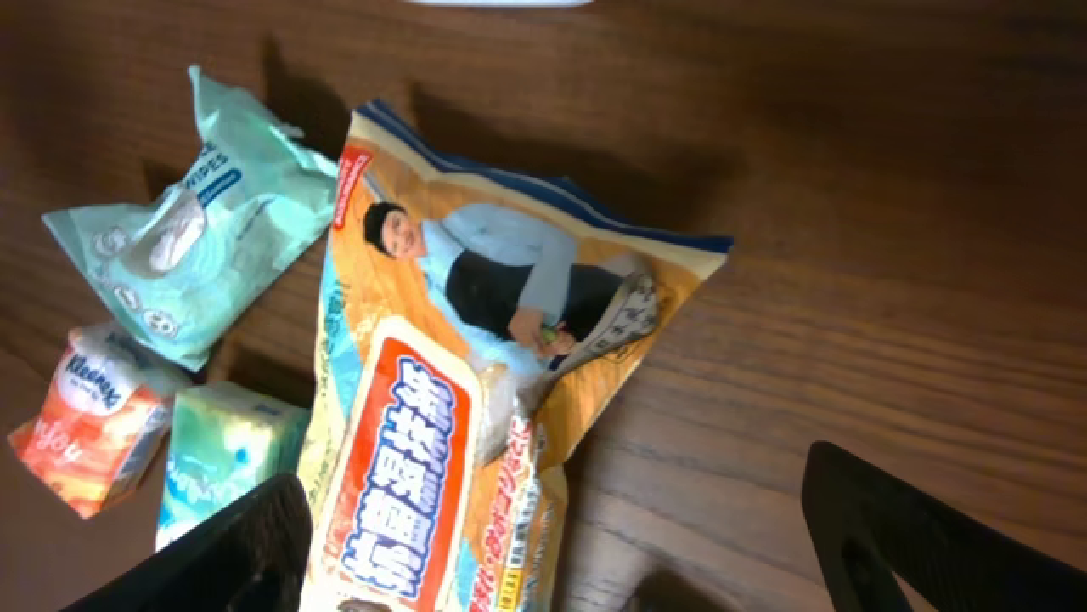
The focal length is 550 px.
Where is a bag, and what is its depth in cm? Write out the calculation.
Pixel: (85, 444)
Edges: (54, 491), (139, 348)
Size in pixels = √((139 − 54)² + (491 − 348)²) = 166 px
True size ≈ 7.2 cm
Depth = focal length × true size / size in pixels = 550 × 7.2 / 166 = 23.9 cm
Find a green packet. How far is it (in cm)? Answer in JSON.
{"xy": [179, 257], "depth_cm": 20.4}
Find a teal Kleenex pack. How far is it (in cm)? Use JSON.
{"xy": [240, 430], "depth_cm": 20.9}
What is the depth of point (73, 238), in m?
0.22
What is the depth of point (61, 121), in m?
0.27
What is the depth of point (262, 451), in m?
0.21
